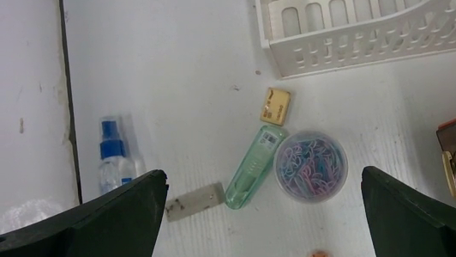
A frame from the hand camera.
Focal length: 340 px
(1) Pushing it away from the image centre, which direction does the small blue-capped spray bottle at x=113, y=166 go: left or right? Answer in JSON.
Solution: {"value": "left"}
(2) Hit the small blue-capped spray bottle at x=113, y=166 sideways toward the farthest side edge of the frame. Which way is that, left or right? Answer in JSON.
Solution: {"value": "right"}
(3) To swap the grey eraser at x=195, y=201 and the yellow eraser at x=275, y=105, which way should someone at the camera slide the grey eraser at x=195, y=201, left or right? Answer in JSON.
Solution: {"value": "right"}
